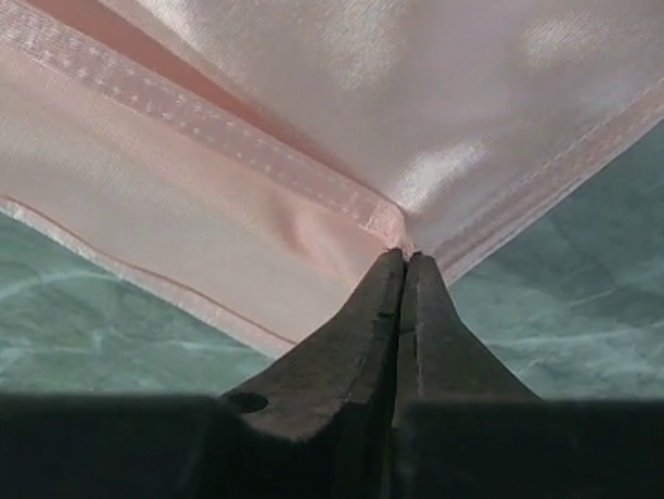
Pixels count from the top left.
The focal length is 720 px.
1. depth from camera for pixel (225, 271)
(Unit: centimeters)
18 centimeters.
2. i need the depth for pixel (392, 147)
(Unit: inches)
6 inches.
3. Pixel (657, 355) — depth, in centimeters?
18 centimeters.
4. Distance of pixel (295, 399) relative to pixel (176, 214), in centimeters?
10 centimeters.
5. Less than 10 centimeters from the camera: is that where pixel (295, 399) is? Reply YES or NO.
YES.
